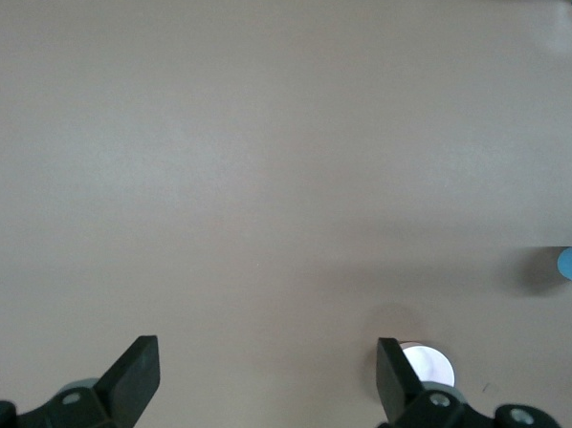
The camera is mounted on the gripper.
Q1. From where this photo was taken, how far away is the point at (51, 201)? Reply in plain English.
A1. Roughly 0.619 meters.

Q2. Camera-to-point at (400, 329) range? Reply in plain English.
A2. Roughly 0.633 meters.

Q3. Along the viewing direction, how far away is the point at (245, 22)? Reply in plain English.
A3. I'd say 0.600 meters.

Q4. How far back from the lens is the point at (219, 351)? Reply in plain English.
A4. Maybe 0.636 meters.

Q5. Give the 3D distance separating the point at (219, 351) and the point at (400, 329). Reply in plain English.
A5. Roughly 0.315 meters.

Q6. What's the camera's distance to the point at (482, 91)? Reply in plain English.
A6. It's about 0.606 meters away.

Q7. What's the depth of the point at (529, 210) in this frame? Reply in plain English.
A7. Depth: 0.619 meters.

